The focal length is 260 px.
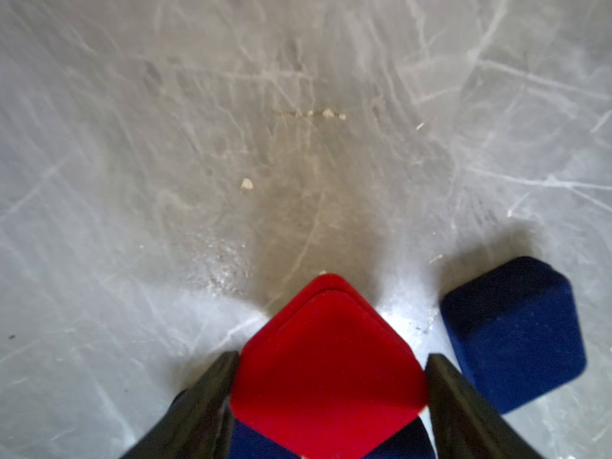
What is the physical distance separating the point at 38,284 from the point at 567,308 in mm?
225

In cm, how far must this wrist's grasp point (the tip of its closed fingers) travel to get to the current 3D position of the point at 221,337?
5.9

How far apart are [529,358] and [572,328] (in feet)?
0.072

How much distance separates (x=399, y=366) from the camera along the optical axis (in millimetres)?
84

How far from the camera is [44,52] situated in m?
0.096

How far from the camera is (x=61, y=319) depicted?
125 mm

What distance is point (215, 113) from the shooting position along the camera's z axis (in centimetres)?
10.1

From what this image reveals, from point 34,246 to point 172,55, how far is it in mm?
93

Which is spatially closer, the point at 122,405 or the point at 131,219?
the point at 131,219

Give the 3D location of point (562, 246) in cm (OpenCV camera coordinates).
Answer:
(13.0, 0.8, 11.8)

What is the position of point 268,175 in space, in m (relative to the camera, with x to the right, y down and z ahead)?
(-0.015, -0.021, 0.108)

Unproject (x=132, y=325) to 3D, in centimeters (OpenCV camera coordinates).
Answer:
(-7.9, 4.1, 12.6)

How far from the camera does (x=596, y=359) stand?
139mm

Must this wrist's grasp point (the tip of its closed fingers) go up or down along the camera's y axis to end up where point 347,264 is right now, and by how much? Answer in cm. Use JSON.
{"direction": "up", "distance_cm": 3.3}

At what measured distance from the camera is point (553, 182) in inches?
4.31

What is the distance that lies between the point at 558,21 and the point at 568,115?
0.116 feet

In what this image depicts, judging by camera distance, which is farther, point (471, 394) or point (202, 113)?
point (202, 113)

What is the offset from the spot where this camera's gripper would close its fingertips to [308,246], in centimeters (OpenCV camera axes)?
(-0.7, -4.1, 2.0)

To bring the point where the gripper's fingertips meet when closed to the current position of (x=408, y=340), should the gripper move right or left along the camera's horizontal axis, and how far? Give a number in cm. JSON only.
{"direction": "right", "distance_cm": 4.5}

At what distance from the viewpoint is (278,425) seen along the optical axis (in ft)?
0.296

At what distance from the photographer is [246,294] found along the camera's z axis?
12.3 cm

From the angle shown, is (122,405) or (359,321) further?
(122,405)

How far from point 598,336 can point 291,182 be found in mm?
192

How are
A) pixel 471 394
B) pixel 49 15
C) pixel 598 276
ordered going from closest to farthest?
pixel 471 394, pixel 49 15, pixel 598 276

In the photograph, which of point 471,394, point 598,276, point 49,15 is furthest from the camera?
point 598,276

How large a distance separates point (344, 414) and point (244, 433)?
0.167 ft

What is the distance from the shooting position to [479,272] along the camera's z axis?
12.1cm
